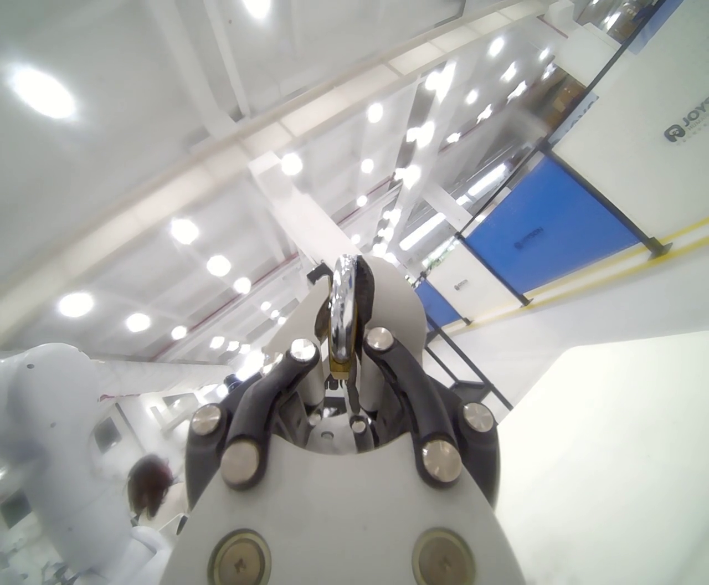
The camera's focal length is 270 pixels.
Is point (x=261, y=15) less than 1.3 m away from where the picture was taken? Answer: no
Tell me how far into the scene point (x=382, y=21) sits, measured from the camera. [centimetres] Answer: 311.3 cm
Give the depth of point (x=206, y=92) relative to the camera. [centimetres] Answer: 265.8 cm
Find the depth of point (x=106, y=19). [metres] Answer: 1.794 m
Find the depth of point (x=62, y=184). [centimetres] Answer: 238.1 cm
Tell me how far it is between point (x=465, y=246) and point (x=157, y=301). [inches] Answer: 183.8 in
